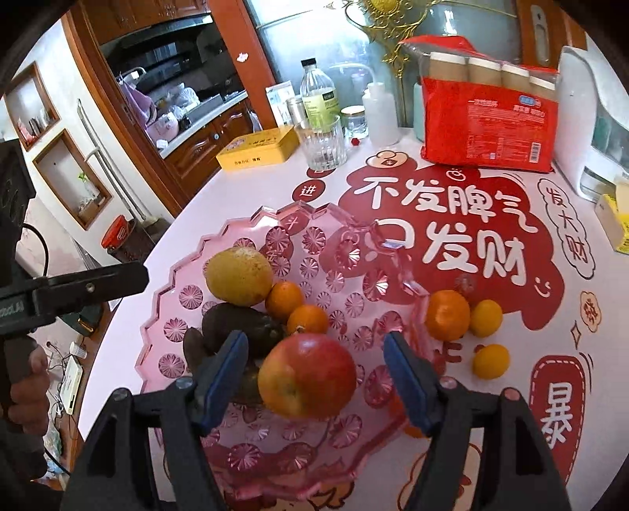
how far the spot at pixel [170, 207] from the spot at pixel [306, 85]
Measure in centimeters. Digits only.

105.0

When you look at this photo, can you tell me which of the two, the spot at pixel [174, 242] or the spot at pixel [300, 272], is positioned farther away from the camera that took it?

spot at pixel [174, 242]

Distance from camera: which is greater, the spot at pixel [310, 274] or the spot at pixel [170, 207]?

spot at pixel [170, 207]

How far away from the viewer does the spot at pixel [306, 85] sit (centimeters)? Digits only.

39.0

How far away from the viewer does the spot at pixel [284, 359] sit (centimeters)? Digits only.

15.0

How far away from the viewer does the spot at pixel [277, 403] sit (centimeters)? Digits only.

14.6

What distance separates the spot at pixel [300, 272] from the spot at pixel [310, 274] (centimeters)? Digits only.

1.3

